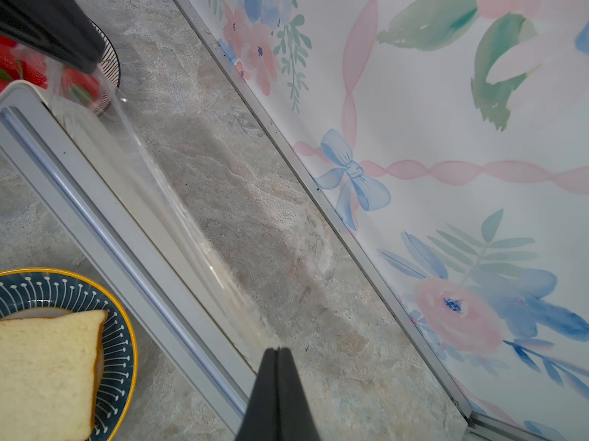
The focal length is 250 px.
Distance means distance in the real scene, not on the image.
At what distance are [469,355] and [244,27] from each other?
2.099ft

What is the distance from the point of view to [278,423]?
63mm

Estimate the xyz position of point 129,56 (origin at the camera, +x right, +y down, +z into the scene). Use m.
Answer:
(-0.260, -0.241, 0.376)

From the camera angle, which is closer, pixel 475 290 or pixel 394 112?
pixel 394 112

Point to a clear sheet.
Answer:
[159, 180]

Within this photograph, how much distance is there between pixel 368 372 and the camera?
1.363 feet

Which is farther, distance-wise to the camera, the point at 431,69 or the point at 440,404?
the point at 440,404

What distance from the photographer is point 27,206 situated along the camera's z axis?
0.28 metres

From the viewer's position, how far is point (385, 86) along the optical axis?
30.4cm

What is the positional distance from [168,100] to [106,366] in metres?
0.35

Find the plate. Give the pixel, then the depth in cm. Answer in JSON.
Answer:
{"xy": [124, 325], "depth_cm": 27.4}

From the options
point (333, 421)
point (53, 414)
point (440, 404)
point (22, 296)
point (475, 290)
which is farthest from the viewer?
point (440, 404)

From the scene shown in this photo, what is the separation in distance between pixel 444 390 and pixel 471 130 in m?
0.46

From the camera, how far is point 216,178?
1.267 feet

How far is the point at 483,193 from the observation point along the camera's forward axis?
0.963ft

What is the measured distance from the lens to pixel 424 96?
28.3 cm

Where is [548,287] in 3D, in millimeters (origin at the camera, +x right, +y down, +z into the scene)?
(292, 73, 299)

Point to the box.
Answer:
(98, 213)

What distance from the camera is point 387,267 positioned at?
18.38 inches

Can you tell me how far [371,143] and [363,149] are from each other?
0.059 ft
